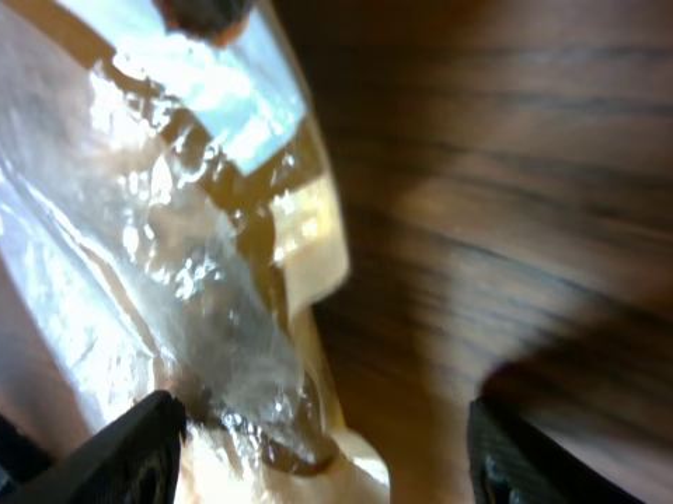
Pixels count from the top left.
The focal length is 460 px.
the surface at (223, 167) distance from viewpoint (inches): 3.7
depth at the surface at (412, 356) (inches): 4.0
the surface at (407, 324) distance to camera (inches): 3.9
